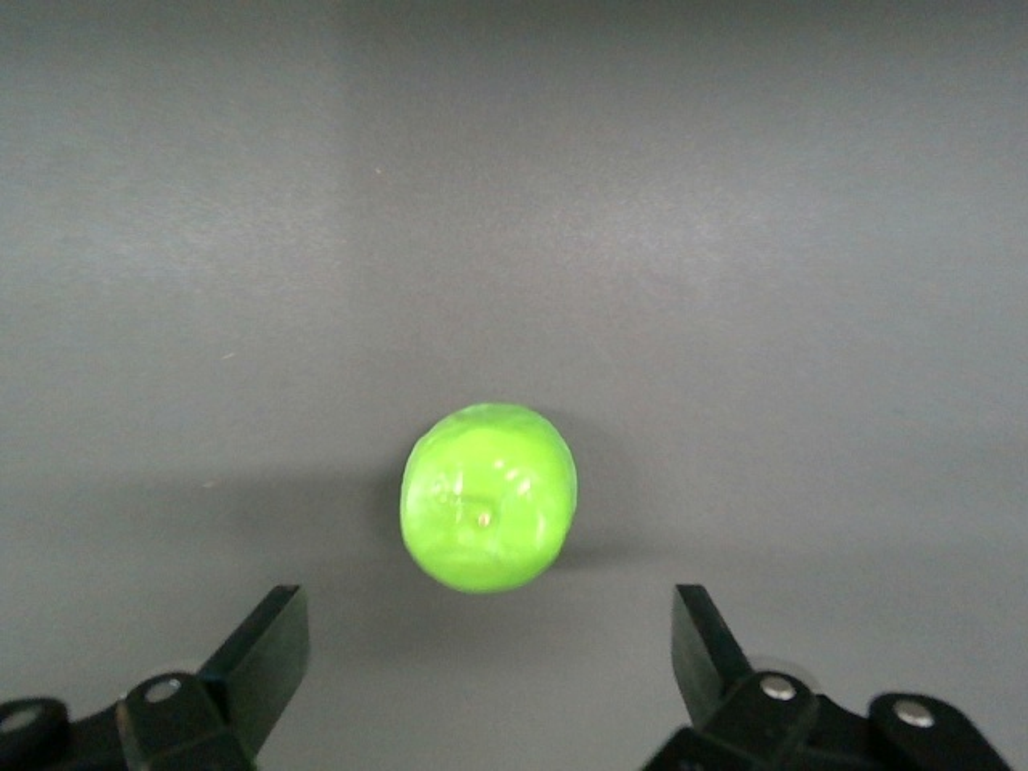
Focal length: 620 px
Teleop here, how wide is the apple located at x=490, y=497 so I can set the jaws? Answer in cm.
I'd put it at 6.8 cm.

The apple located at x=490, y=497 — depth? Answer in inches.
I'd estimate 8.9 in.

